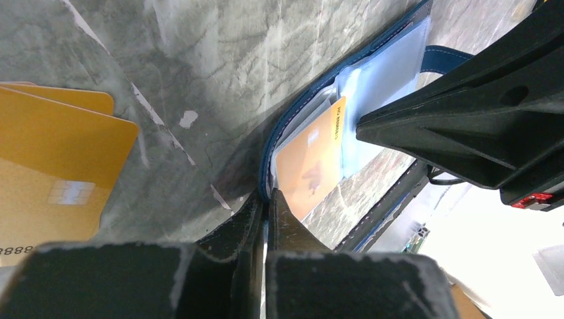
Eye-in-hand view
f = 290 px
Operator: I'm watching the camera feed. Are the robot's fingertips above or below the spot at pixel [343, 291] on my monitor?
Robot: Above
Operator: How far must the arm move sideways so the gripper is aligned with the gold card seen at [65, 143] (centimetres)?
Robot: Left: 5.4 centimetres
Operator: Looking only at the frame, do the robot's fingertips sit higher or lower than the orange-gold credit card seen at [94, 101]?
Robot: Lower
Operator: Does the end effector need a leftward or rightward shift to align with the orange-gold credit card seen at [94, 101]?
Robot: Left
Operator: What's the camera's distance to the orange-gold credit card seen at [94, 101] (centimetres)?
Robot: Roughly 7.9 centimetres
